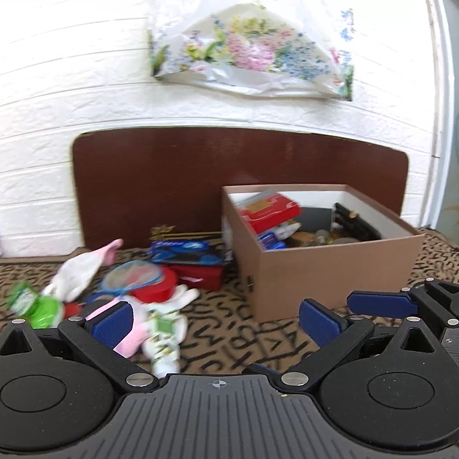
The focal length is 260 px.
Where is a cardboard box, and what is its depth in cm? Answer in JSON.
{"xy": [278, 279], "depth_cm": 32.5}
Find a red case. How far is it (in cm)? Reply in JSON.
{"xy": [195, 276], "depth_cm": 41.5}
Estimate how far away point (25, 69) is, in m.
0.355
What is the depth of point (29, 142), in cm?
42.8
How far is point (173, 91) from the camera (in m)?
0.465
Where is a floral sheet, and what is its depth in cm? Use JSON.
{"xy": [276, 48], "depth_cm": 41.8}
